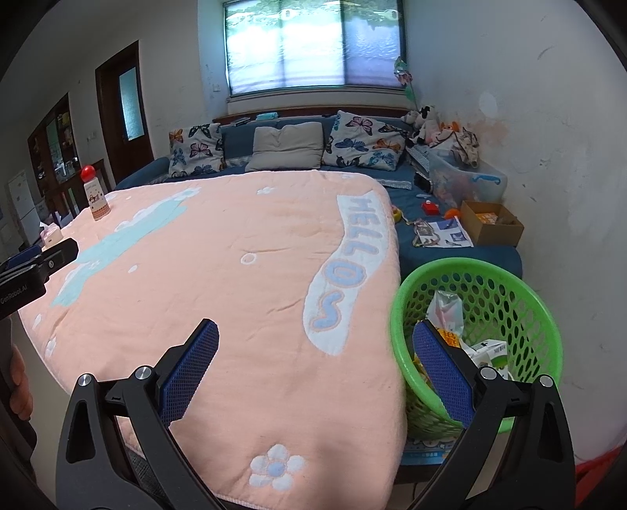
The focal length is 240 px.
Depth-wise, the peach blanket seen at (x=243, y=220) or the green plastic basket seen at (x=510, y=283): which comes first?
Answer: The green plastic basket.
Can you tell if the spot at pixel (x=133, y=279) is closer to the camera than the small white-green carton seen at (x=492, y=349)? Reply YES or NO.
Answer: NO.
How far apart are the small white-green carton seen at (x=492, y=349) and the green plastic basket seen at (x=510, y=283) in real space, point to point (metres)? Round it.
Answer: Around 0.15 m, point to point.
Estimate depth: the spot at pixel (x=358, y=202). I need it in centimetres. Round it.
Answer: Close to 50 cm.
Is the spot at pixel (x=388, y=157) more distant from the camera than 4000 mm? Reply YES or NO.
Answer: NO.
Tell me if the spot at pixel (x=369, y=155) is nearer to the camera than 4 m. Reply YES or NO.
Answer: YES.
